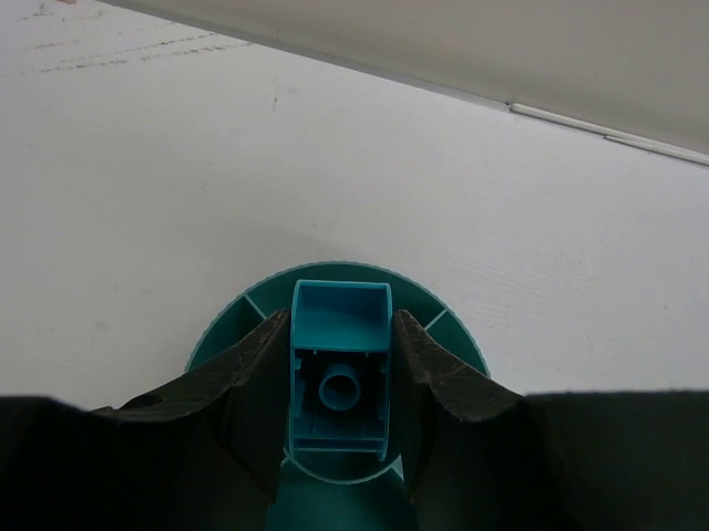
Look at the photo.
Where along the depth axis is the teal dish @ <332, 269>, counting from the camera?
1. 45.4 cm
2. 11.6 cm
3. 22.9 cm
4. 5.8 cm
3
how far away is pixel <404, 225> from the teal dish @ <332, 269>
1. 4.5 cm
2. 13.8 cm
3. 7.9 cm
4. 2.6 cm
2
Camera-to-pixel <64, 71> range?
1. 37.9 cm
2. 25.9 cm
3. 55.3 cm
1
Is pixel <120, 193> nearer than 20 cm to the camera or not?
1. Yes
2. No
2
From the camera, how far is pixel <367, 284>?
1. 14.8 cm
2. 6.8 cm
1
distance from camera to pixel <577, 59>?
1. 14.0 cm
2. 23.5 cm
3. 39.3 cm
3
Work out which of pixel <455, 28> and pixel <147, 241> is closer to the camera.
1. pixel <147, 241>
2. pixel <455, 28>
1
